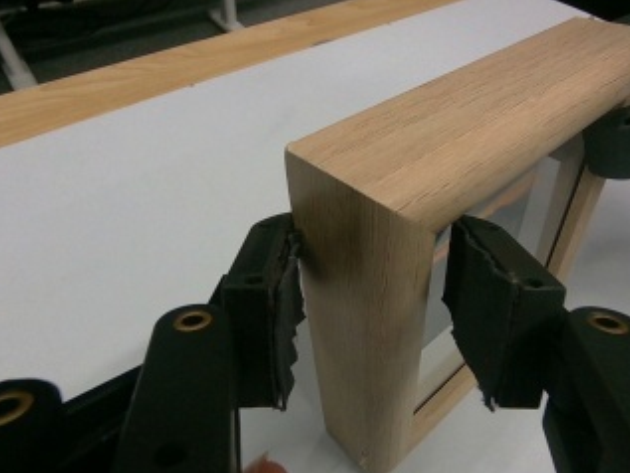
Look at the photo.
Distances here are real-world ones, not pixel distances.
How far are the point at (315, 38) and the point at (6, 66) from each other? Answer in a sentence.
The distance of the point at (315, 38) from the point at (6, 66) is about 143.2 centimeters.
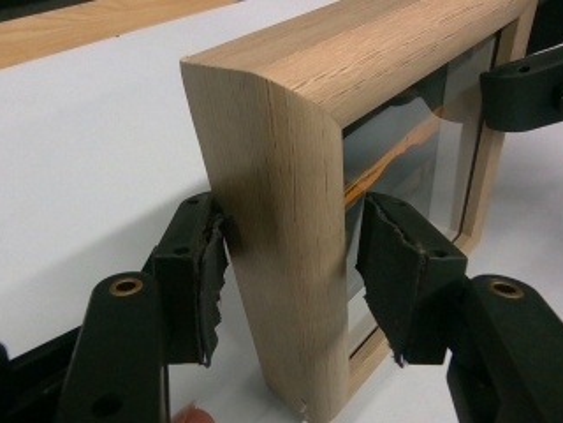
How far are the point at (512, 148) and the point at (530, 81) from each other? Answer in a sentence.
The distance of the point at (512, 148) from the point at (530, 81) is about 16.0 centimeters.
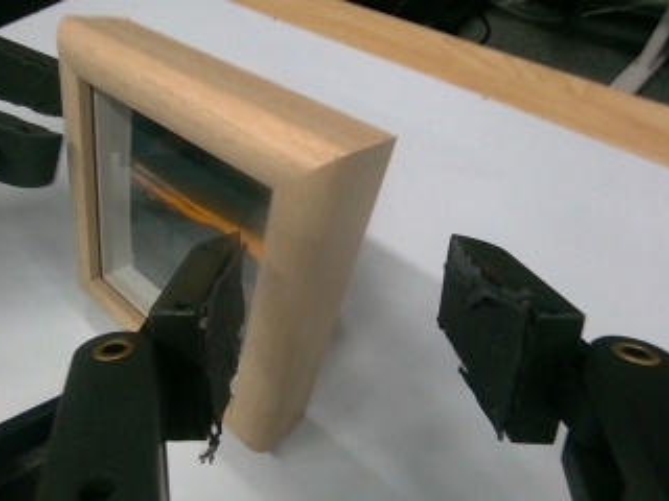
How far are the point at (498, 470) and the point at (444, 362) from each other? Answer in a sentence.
The distance of the point at (498, 470) from the point at (444, 362) is about 4.5 centimeters.
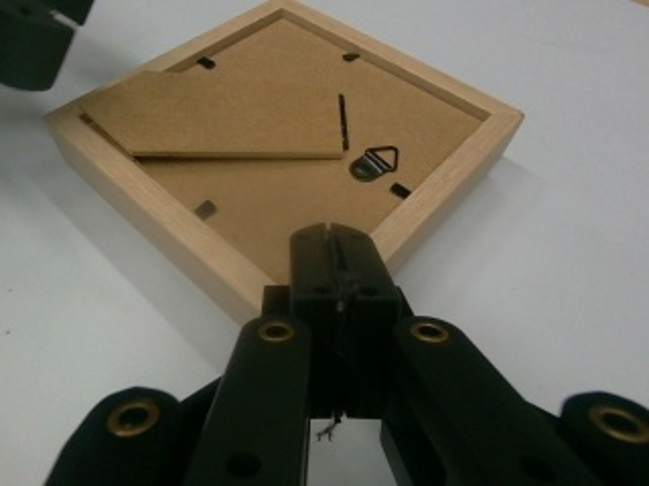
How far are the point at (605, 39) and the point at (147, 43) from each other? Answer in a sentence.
The distance of the point at (605, 39) from the point at (147, 43) is about 24.9 centimeters.
